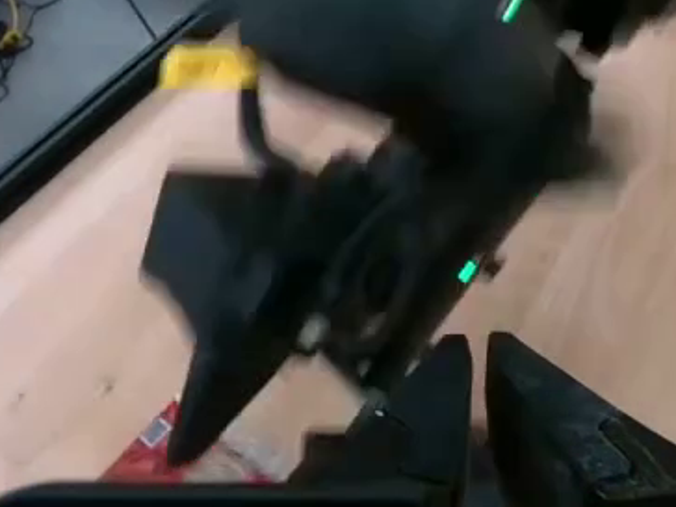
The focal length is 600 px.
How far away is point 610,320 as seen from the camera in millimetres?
292

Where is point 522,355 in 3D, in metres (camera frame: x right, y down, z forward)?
(0.030, 0.016, 0.093)

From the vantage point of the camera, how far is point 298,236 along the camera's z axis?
0.153 meters

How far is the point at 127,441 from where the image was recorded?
1.058ft

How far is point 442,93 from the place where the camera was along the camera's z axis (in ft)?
0.405

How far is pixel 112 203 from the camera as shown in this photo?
0.441m

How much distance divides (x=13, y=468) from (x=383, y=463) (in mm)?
328

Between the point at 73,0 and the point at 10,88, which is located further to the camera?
the point at 73,0

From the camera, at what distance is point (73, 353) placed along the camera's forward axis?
0.366 m

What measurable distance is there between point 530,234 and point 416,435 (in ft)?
0.949

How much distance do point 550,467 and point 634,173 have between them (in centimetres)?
32.4

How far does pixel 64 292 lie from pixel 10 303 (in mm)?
35

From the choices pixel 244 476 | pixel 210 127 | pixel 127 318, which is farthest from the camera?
pixel 210 127

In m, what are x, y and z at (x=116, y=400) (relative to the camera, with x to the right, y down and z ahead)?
(-0.117, 0.079, 0.339)

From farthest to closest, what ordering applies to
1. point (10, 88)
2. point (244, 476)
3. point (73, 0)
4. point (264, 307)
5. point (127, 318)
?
point (73, 0)
point (10, 88)
point (127, 318)
point (244, 476)
point (264, 307)

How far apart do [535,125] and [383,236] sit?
0.160 ft

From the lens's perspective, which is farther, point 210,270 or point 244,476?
point 244,476

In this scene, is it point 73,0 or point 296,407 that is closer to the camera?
point 296,407

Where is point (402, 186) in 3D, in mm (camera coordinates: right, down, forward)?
(17, -17, 155)

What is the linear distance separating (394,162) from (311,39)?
39 mm

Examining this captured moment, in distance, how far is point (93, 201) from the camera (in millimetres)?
446

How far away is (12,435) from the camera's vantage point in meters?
0.342

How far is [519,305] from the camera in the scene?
1.021 feet
